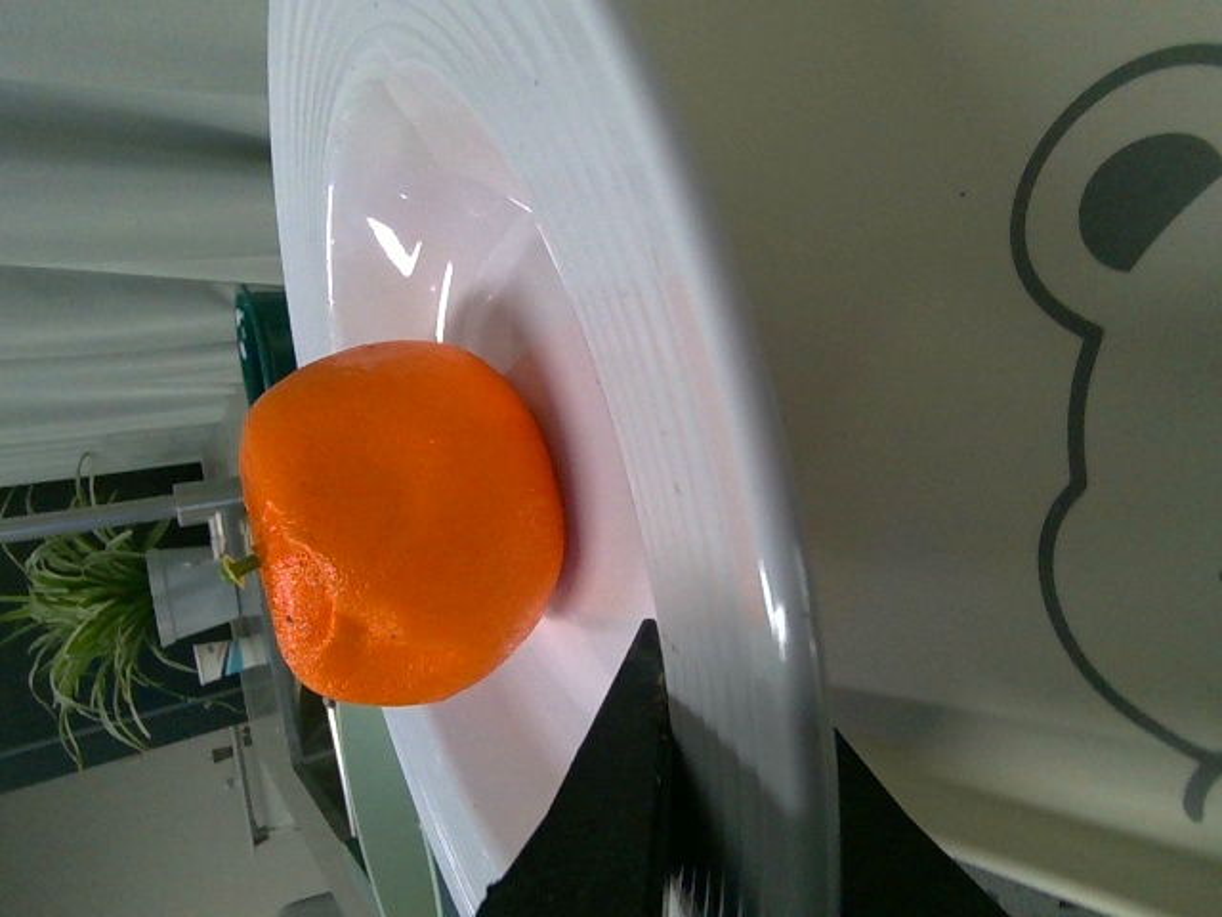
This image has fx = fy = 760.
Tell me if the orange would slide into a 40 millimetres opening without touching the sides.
no
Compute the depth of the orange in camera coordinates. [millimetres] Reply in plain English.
The range from the camera to the orange is 127 millimetres.
